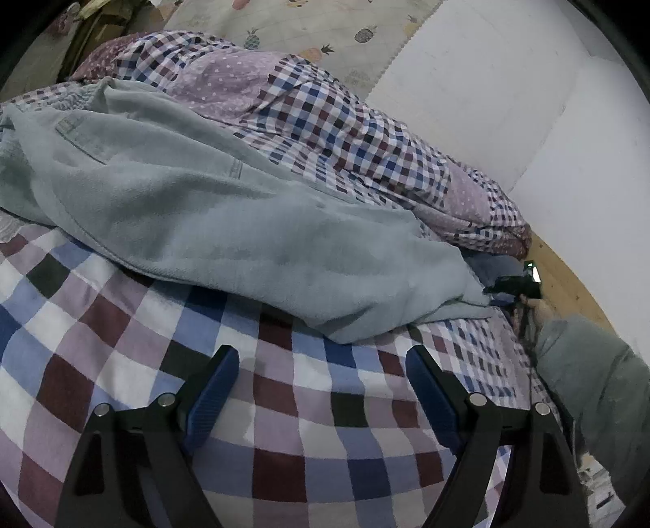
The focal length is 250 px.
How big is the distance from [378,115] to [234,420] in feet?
2.554

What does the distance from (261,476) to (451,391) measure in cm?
8.8

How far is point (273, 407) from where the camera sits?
11.7 centimetres

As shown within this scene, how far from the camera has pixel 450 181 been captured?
691 millimetres

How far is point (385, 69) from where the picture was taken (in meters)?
0.780

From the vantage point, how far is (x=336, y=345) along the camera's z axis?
6.95 inches

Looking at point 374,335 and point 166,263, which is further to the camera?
point 374,335

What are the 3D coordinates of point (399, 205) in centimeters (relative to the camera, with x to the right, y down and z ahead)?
(22.6, -21.5, 67.4)

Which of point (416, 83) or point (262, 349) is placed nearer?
point (262, 349)

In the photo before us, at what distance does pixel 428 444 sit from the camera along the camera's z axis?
0.146 m

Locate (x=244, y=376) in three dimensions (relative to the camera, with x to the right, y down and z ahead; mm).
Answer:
(-39, 50, 122)

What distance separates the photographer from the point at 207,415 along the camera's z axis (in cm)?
7.3

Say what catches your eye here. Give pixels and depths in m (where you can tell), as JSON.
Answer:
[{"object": "grey sweatshirt", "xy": [228, 228]}, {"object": "checked bed cover", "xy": [284, 406], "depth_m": 0.121}]

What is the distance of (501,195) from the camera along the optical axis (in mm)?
817

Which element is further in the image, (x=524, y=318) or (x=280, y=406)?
(x=524, y=318)

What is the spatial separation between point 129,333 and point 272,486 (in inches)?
3.92

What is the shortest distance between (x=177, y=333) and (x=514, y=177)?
1.715 meters

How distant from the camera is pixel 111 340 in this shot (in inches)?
3.46
